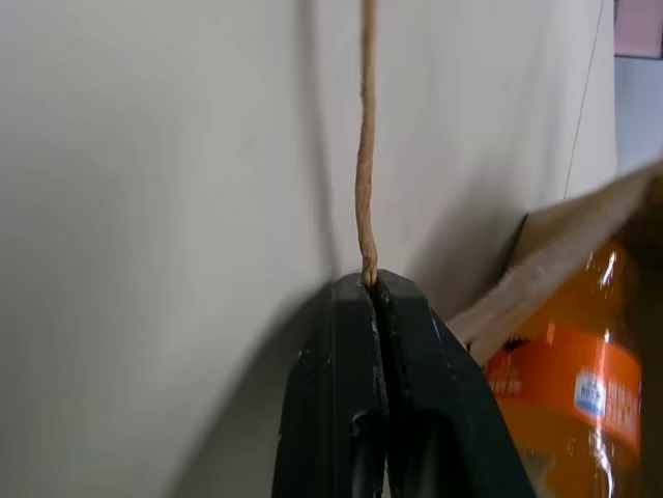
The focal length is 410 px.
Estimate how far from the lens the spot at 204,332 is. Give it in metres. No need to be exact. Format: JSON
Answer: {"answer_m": 0.07}
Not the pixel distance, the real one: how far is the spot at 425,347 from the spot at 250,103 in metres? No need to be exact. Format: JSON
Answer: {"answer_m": 0.05}
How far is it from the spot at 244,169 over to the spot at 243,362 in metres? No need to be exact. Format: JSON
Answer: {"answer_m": 0.04}
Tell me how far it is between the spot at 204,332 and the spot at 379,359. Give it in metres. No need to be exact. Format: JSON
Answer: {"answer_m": 0.03}
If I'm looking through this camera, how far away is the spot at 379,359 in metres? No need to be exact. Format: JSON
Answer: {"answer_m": 0.07}
